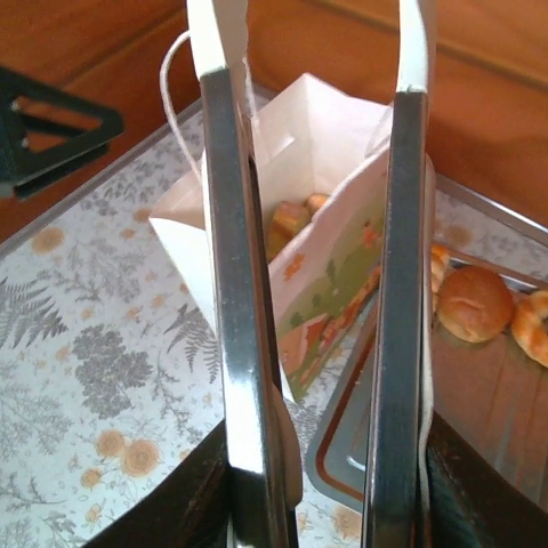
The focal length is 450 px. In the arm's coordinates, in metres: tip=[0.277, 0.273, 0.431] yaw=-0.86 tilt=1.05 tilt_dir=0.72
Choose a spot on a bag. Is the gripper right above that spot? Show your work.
Bag: pixel (316, 134)
Where the gripper would land: (339, 537)
Error right in the picture: about -0.010 m
Error up in the picture: about 0.345 m
Picture right, in the arm's axes = (cos(yaw), sin(yaw)) = (cos(-0.86), sin(-0.86)) = (0.652, -0.758)
Picture up, in the arm's axes = (-sin(yaw), cos(yaw)) = (0.758, 0.652)
Move = error right * picture right + error up * picture up = -0.010 * (0.652, -0.758) + 0.345 * (0.758, 0.652) = (0.255, 0.233) m
Goal = tip + move = (0.277, 0.273) + (0.255, 0.233) = (0.532, 0.506) m
Length of the move = sqrt(0.255^2 + 0.233^2) = 0.345 m
Lined up (within 0.02 m)? 0.345 >= 0.02, so no
